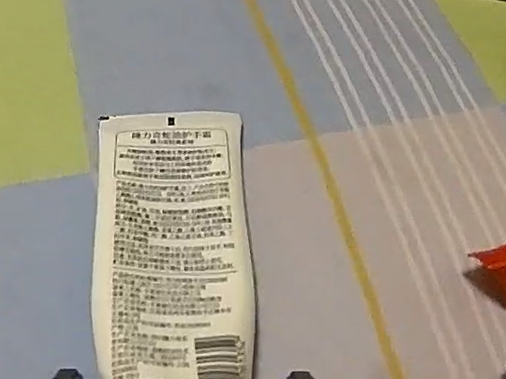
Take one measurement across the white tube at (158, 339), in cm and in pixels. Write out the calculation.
Actual span: about 3.8 cm
Edges: (95, 340), (254, 338)
Span in the image = sqrt((254 - 95)^2 + (340 - 338)^2) = 159 px
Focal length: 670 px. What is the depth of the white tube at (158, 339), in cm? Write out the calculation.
Depth = focal length * actual span / span in the image = 670 * 3.8 / 159 = 16.0 cm
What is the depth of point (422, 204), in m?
0.198
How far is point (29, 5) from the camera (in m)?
0.243
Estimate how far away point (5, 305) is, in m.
0.180
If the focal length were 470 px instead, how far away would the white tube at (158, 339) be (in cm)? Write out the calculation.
Depth = focal length * actual span / span in the image = 470 * 3.8 / 159 = 11.2 cm
